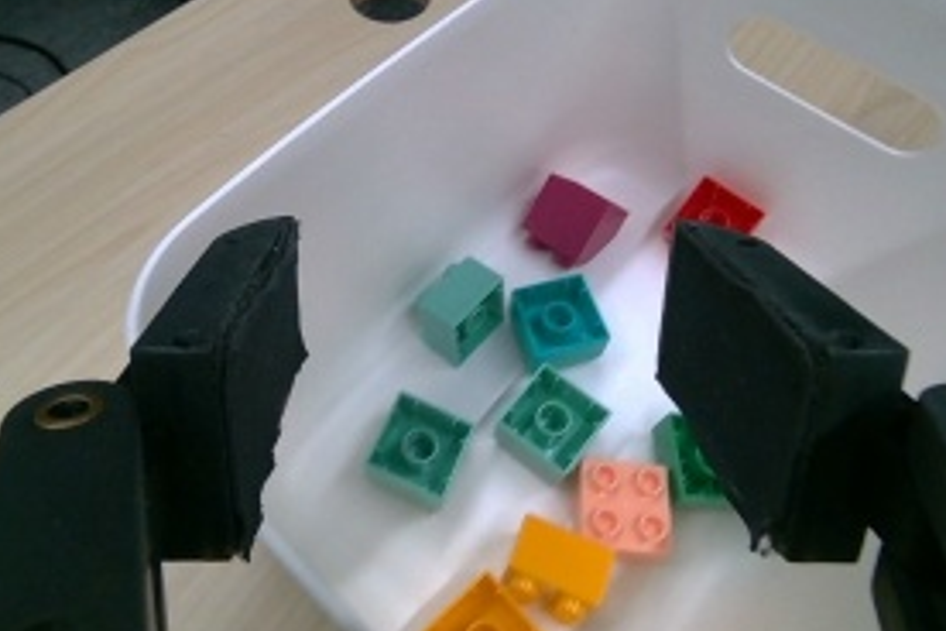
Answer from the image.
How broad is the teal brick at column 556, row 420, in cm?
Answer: 3.0 centimetres
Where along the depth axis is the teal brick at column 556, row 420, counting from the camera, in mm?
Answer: 285 millimetres
